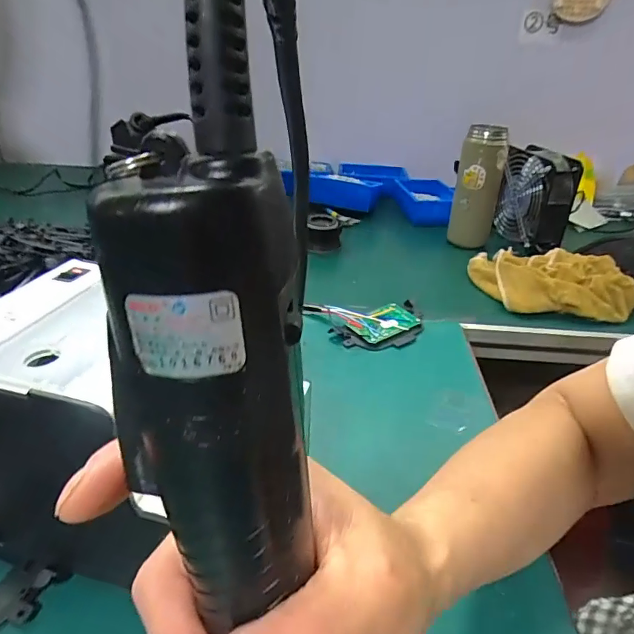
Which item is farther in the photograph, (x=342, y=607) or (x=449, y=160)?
(x=449, y=160)

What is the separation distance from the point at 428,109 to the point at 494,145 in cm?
56.0

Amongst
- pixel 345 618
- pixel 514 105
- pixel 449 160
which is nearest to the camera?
pixel 345 618

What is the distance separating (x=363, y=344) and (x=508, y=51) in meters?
0.75

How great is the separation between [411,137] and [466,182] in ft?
2.29

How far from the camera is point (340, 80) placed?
3.589 feet

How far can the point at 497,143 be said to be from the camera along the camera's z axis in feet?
2.22

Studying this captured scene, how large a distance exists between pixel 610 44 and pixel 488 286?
0.76m

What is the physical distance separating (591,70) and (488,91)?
0.24 metres

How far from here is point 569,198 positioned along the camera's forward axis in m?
0.69

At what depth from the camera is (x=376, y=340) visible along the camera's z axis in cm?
50.7

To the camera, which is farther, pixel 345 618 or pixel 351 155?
pixel 351 155

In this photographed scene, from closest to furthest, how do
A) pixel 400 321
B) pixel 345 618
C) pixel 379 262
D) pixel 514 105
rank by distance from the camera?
pixel 345 618, pixel 400 321, pixel 379 262, pixel 514 105

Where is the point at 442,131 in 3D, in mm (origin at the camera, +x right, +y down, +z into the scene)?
(356, -523, 1299)

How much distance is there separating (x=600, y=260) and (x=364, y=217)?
40.5 centimetres

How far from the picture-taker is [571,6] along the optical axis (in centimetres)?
81.3

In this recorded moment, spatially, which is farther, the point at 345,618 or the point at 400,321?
the point at 400,321

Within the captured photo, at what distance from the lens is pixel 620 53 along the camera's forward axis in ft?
3.39

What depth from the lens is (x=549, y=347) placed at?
22.02 inches

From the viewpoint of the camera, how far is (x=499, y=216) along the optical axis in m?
0.78

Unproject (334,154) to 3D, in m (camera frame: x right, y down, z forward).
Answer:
(0.059, -0.531, 1.521)

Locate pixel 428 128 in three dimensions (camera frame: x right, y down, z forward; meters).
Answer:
(0.309, -0.519, 1.269)

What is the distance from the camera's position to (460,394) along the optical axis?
537 millimetres
